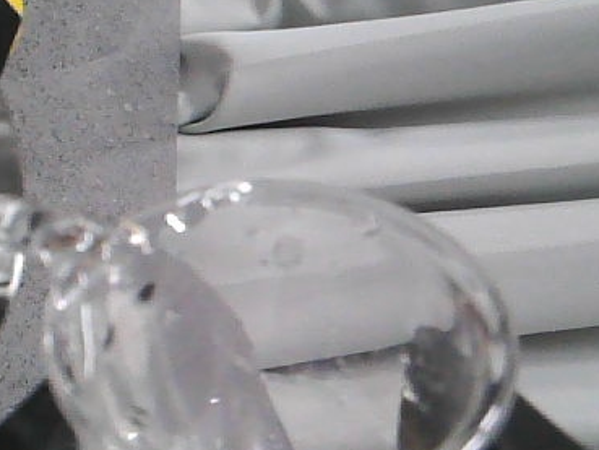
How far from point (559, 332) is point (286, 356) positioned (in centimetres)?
51.0

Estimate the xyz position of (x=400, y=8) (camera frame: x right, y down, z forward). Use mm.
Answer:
(89, -191, 694)

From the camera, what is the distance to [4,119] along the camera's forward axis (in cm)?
12.5

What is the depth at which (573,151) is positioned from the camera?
574 mm

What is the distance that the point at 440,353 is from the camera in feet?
0.352

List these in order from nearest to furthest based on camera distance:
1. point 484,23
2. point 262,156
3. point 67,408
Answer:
point 67,408 → point 484,23 → point 262,156

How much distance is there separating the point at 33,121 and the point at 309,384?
1.244 ft

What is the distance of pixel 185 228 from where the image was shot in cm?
10.2

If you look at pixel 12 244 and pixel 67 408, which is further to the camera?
pixel 12 244

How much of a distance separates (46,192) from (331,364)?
378mm

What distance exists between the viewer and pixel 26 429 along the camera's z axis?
0.087m

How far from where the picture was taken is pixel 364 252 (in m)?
0.108

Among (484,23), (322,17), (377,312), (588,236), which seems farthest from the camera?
(322,17)

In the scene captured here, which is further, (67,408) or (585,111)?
(585,111)

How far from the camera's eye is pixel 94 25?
0.544m

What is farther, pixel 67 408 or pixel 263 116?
pixel 263 116

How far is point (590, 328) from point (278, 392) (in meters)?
0.508

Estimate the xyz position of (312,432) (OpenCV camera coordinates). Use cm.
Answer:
(0.2, 3.2, 12.6)

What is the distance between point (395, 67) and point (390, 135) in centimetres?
5.5

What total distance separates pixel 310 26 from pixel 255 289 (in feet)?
1.895

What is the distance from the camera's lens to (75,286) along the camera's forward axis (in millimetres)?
93

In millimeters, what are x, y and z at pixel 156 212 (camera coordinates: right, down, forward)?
(-18, -2, 99)

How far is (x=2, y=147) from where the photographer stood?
0.126 m
